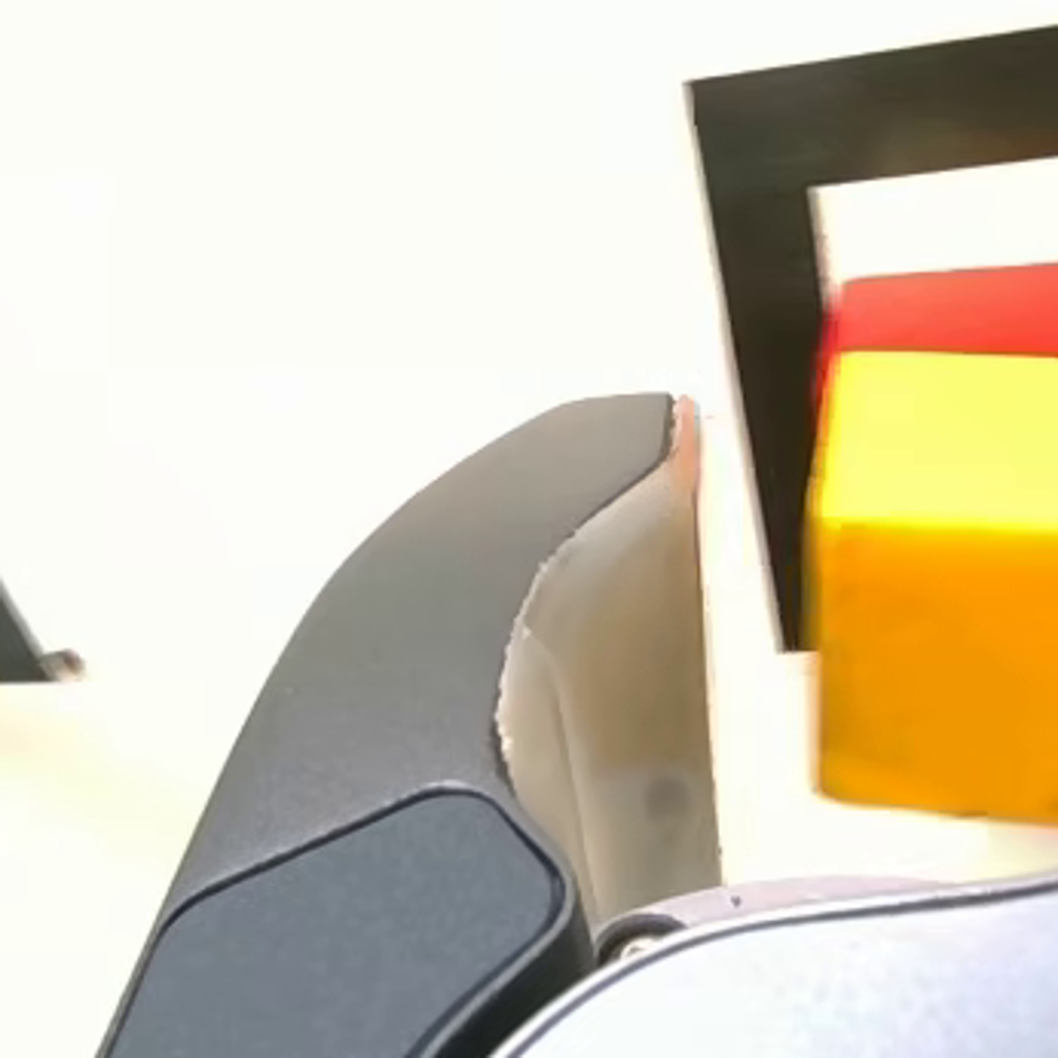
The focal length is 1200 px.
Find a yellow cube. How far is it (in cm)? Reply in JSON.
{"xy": [1022, 518], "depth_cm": 11.7}
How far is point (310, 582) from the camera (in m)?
0.24
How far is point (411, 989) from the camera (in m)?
0.06
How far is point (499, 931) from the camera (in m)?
0.07
